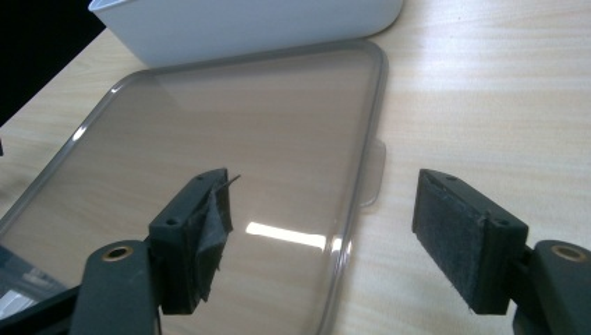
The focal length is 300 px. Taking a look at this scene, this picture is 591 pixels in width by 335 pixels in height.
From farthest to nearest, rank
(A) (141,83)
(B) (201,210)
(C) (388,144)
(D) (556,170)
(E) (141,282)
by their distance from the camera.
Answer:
(A) (141,83) → (C) (388,144) → (D) (556,170) → (B) (201,210) → (E) (141,282)

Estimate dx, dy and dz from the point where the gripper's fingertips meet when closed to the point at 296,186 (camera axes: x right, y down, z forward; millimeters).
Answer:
(-8, 3, 73)

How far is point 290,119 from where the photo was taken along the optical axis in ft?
0.72

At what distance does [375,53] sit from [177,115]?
178 mm

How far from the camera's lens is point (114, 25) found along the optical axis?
1.006 ft

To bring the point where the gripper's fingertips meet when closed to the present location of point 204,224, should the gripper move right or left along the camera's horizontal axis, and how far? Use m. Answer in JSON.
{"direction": "left", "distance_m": 0.032}

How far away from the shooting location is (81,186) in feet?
0.88

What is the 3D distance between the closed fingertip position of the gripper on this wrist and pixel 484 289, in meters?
0.06

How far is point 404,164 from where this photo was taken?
17.2 centimetres

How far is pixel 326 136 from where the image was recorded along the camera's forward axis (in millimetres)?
198

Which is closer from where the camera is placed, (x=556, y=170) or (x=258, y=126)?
(x=556, y=170)

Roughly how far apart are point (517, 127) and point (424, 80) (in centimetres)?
6.3

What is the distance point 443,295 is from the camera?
0.13 m

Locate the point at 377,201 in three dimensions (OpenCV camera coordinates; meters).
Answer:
(0.045, 0.018, 0.164)

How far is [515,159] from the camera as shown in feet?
0.50

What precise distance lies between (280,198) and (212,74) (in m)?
0.17

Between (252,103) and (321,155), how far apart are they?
8.6cm

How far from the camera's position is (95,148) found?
295 millimetres

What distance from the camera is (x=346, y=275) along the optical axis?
150 mm

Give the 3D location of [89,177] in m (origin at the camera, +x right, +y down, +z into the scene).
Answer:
(-0.184, 0.009, 0.271)

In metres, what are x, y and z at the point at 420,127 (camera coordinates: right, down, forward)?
(0.076, -0.024, 0.182)

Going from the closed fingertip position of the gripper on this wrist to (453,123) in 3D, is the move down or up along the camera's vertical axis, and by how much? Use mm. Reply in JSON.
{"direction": "up", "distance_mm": 34}

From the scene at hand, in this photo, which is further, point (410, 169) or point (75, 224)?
point (75, 224)

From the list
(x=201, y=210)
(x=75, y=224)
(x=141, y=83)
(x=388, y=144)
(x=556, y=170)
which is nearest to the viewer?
(x=201, y=210)

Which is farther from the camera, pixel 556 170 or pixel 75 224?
pixel 75 224

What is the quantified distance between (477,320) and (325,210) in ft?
0.27

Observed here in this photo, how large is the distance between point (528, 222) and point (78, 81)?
0.50m
